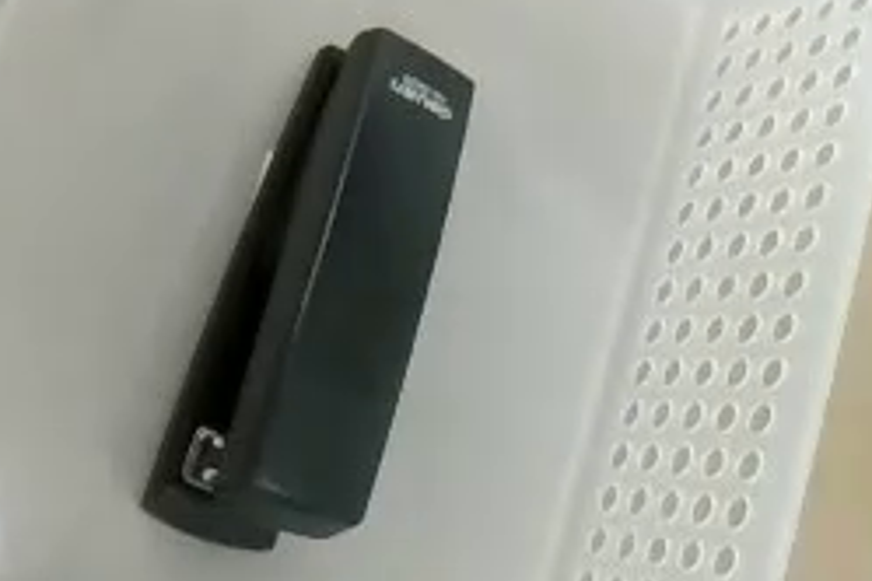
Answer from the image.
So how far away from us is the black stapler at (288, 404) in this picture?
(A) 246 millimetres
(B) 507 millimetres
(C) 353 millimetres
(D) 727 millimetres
A
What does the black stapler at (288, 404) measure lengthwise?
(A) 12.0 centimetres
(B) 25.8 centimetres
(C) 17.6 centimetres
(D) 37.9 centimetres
A
